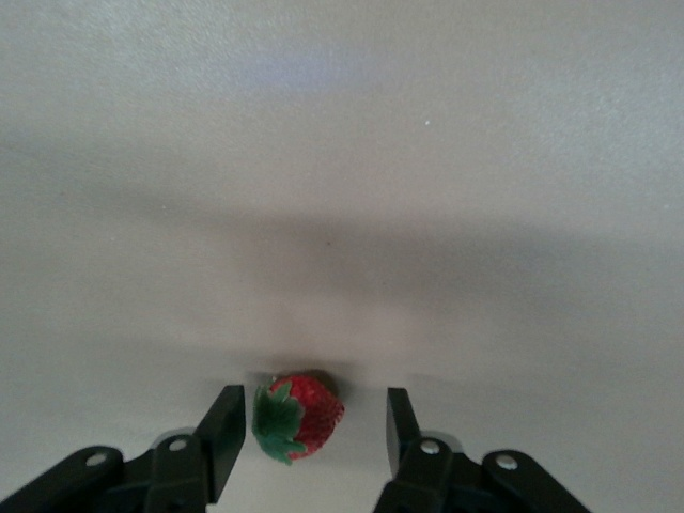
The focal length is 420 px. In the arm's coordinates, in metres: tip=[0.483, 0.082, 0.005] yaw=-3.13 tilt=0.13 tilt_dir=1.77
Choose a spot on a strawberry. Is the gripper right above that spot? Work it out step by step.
Strawberry: at (297, 414)
Spot straight below the gripper: (317, 408)
Gap right in the picture: about -0.006 m
Gap up in the picture: about 0.007 m
Picture right, in the arm's axes = (cos(yaw), sin(yaw)) = (cos(-3.13), sin(-3.13)) = (-1.000, -0.012)
Picture up, in the arm's axes = (-sin(yaw), cos(yaw)) = (0.012, -1.000)
Move = gap right * picture right + gap up * picture up = -0.006 * (-1.000, -0.012) + 0.007 * (0.012, -1.000) = (0.006, -0.007) m
Goal = tip + move = (0.483, 0.082) + (0.006, -0.007) = (0.489, 0.075) m
Distance to move = sqrt(0.006^2 + (-0.007)^2) = 0.009 m
Lined up (within 0.02 m)? 0.009 < 0.02, so yes
